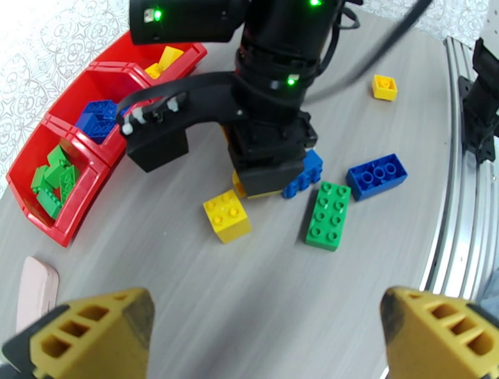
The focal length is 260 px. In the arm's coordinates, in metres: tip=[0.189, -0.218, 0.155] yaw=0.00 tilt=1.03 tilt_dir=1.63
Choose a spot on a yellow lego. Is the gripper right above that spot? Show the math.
Yellow lego: pixel (226, 214)
Going straight down, the gripper lands at: (278, 318)
Gap right in the picture ≈ -0.043 m
Gap up in the picture ≈ 0.091 m
Picture right, in the arm's axes = (cos(yaw), sin(yaw)) = (cos(0.00), sin(0.00)) = (1.000, 0.000)
Picture up, in the arm's axes = (-sin(yaw), cos(yaw)) = (0.000, 1.000)
Move = gap right · picture right + gap up · picture up = -0.043 · (1.000, 0.000) + 0.091 · (0.000, 1.000) = (-0.043, 0.091) m
New position = tip + move = (0.189, -0.218) + (-0.043, 0.091) = (0.146, -0.127) m
Distance to move = √((-0.043)² + 0.091²) = 0.101 m
Lined up (within 0.02 m)? 0.101 ≥ 0.02, so no
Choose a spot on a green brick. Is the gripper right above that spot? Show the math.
Green brick: pixel (324, 232)
Going straight down, the gripper lands at: (278, 318)
Gap right in the picture ≈ 0.045 m
Gap up in the picture ≈ 0.077 m
Picture right, in the arm's axes = (cos(yaw), sin(yaw)) = (cos(0.00), sin(0.00)) = (1.000, 0.000)
Picture up, in the arm's axes = (-sin(yaw), cos(yaw)) = (0.000, 1.000)
Move = gap right · picture right + gap up · picture up = 0.045 · (1.000, 0.000) + 0.077 · (0.000, 1.000) = (0.045, 0.077) m
New position = tip + move = (0.189, -0.218) + (0.045, 0.077) = (0.234, -0.141) m
Distance to move = √(0.045² + 0.077²) = 0.089 m
Lined up (within 0.02 m)? 0.089 ≥ 0.02, so no
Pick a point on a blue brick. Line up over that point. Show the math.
Blue brick: pixel (368, 179)
Going straight down, the gripper lands at: (278, 318)
Gap right in the picture ≈ 0.101 m
Gap up in the picture ≈ 0.133 m
Picture right, in the arm's axes = (cos(yaw), sin(yaw)) = (cos(0.00), sin(0.00)) = (1.000, 0.000)
Picture up, in the arm's axes = (-sin(yaw), cos(yaw)) = (0.000, 1.000)
Move = gap right · picture right + gap up · picture up = 0.101 · (1.000, 0.000) + 0.133 · (0.000, 1.000) = (0.101, 0.133) m
New position = tip + move = (0.189, -0.218) + (0.101, 0.133) = (0.290, -0.085) m
Distance to move = √(0.101² + 0.133²) = 0.167 m
Lined up before moving (within 0.02 m)? 0.167 ≥ 0.02, so no
